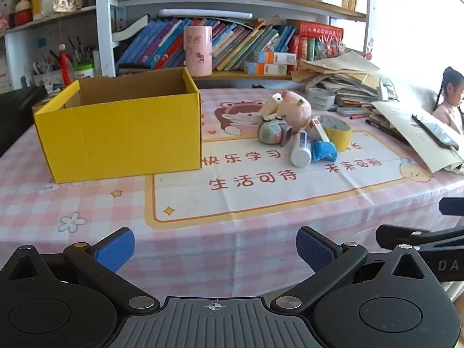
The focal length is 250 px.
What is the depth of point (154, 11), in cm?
79.3
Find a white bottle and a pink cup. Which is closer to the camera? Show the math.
White bottle: pixel (301, 149), depth ~ 37.4 cm
Pink cup: pixel (198, 50), depth ~ 70.5 cm
Compare the depths: 37.4 < 70.5
Answer: white bottle
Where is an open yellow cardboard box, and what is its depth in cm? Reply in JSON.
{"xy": [120, 135], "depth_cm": 31.8}
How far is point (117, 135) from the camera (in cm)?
31.7
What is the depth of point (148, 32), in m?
0.717
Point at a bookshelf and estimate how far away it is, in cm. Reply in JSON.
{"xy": [232, 38], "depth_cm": 77.4}
